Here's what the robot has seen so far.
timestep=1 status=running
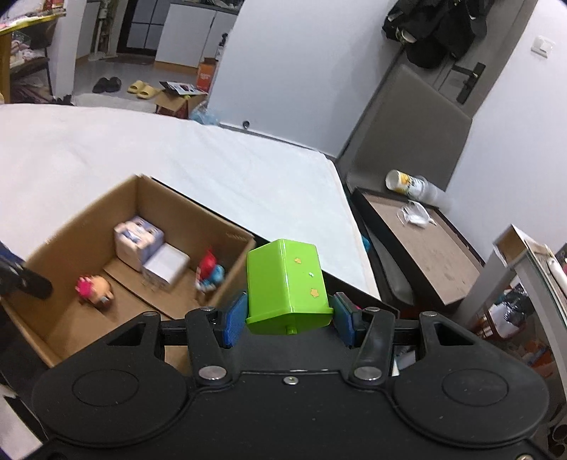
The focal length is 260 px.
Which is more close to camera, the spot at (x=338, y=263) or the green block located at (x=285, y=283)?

green block located at (x=285, y=283)

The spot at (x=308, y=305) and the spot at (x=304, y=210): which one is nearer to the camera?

spot at (x=308, y=305)

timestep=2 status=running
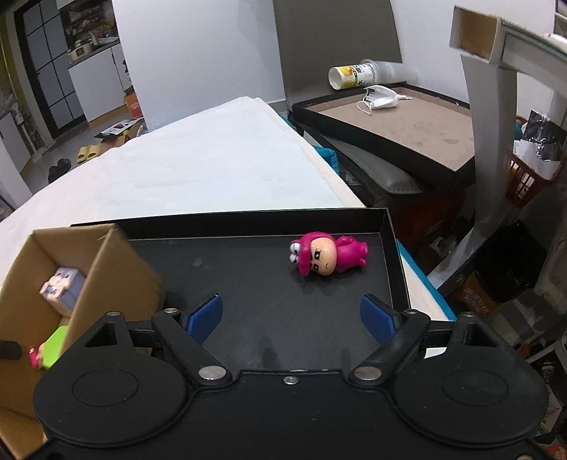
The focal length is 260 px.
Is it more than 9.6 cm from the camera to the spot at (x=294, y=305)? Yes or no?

yes

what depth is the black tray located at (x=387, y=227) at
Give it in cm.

23.1

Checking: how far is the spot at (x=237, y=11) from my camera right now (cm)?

100.5

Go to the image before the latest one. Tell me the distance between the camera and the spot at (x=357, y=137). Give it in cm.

155.0

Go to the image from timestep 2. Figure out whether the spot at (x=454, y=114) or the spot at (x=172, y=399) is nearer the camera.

spot at (x=172, y=399)

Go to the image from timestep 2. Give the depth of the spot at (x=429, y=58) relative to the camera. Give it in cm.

56.0

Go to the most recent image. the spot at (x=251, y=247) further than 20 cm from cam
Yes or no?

yes

